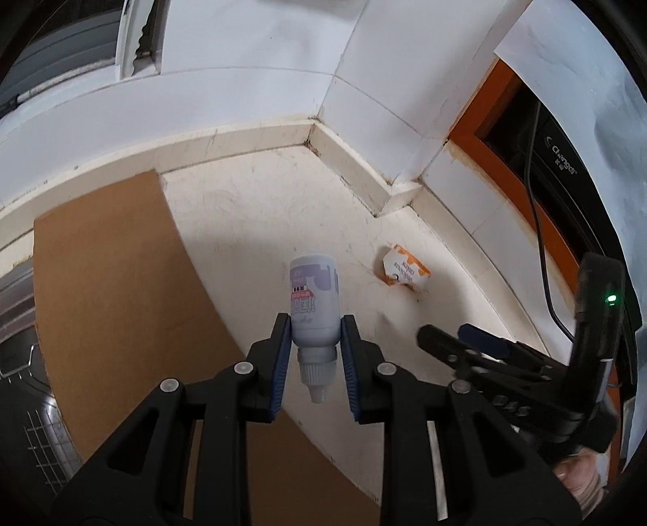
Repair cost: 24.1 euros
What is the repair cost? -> The repair cost is 24.1 euros.
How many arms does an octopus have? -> An octopus has eight arms.
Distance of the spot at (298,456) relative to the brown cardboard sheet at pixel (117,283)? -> 21.5 cm.
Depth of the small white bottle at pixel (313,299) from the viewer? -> 11.6 cm.
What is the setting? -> It is a pale counter-like corner surface with white tiled walls behind it.
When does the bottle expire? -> I can't tell the bottle's expiry date from this photo.
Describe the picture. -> A black two-jaw gripper holds a small white bottle upside down above a pale corner surface, with a brown cardboard sheet on the left, a small crumpled orange and white wrapper, and another black device on the right.
